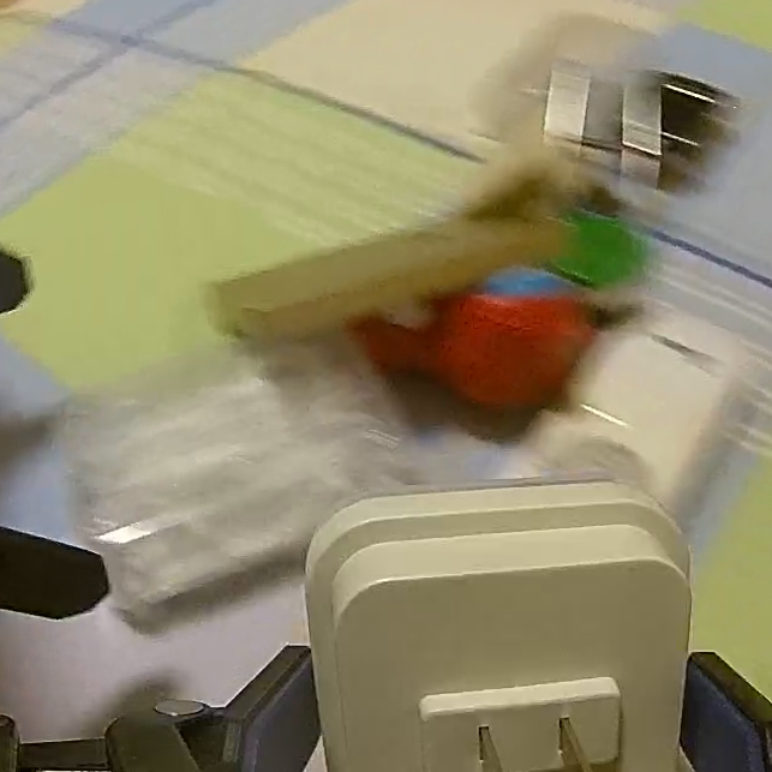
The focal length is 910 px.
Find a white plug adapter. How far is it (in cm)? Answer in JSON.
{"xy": [500, 639], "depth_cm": 11.6}
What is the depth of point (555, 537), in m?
0.119
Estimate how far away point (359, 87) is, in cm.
37.3
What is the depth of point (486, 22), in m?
0.416
